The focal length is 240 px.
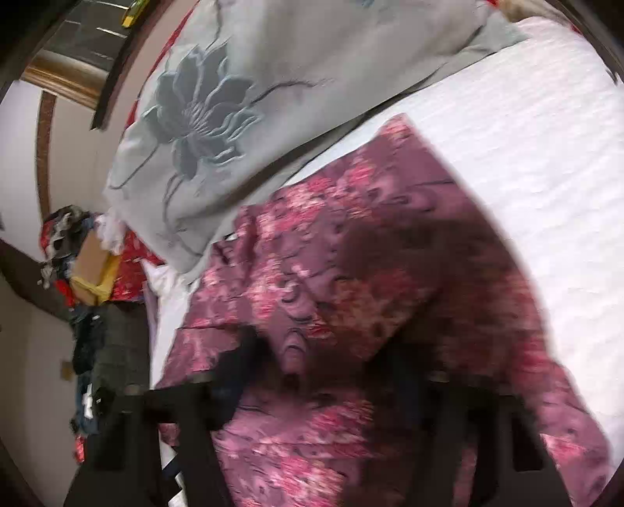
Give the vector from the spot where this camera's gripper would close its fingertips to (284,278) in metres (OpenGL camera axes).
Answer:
(-0.025, 0.026, -0.053)

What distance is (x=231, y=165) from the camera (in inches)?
9.18

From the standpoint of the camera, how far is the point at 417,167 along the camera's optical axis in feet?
0.39

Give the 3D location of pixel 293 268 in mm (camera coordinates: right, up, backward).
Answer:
(-17, -3, -181)

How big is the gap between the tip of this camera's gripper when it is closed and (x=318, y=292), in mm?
33

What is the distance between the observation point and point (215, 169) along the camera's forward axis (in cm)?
23.8

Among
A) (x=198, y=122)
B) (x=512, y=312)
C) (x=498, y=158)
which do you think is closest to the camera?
(x=512, y=312)

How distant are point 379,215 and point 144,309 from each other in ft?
2.65

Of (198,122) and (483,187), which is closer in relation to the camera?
(483,187)

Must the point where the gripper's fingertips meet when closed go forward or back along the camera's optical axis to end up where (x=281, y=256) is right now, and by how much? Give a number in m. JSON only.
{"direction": "forward", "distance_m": 0.065}

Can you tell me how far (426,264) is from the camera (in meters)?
0.11

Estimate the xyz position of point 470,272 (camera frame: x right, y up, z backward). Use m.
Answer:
(0.071, -0.003, -0.094)

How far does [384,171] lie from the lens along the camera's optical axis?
0.14 m

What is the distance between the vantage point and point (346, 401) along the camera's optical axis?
0.12 metres

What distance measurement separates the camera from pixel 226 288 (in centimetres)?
23.6

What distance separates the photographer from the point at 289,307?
16.9cm

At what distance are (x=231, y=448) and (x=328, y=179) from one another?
240mm

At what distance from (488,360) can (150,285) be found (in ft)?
2.59

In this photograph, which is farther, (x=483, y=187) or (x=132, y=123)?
(x=132, y=123)

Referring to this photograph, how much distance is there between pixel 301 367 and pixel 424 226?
0.11 metres

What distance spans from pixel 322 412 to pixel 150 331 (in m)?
0.68

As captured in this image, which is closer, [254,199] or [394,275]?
[394,275]

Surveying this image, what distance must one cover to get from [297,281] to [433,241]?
9.9cm

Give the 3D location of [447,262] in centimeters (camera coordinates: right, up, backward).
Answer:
(6.3, 0.1, -10.2)

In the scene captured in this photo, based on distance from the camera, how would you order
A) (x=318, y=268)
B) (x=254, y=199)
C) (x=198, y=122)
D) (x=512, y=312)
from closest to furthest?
(x=512, y=312), (x=318, y=268), (x=198, y=122), (x=254, y=199)

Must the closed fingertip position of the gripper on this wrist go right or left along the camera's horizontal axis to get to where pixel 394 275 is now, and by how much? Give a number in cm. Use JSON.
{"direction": "right", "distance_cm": 4.0}

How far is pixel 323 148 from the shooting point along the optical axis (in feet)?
0.73
